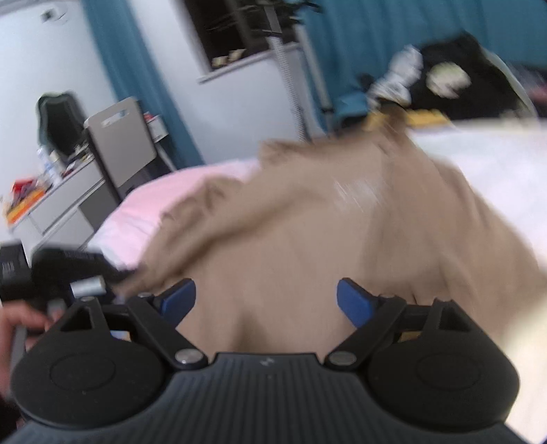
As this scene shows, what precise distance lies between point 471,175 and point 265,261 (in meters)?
0.276

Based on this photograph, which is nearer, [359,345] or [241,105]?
[359,345]

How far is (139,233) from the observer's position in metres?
0.404

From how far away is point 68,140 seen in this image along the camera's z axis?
1183 millimetres

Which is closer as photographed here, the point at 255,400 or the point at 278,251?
the point at 255,400

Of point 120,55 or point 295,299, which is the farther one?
point 120,55

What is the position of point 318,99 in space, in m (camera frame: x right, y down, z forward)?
(0.195, -0.519, 1.008)

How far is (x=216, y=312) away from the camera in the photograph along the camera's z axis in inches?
8.86

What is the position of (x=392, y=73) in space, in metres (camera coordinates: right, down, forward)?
(0.511, -0.626, 0.889)

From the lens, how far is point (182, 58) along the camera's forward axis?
1.363 metres

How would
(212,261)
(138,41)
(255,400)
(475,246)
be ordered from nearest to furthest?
(255,400), (475,246), (212,261), (138,41)

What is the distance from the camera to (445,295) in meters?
0.160

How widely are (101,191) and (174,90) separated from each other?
868 millimetres

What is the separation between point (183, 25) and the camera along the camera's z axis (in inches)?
47.74

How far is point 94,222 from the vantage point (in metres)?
1.088

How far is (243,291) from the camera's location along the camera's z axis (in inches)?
9.18

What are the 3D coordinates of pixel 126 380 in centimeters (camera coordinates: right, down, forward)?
(-3.1, 3.4, 4.1)

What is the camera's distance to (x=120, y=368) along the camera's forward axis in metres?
0.044

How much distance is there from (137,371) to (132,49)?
194.2cm

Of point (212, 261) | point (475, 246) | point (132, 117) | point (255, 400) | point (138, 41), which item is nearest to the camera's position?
point (255, 400)

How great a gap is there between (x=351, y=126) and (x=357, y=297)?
990 mm

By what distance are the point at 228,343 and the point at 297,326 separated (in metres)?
0.059

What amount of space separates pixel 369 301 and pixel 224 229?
208mm
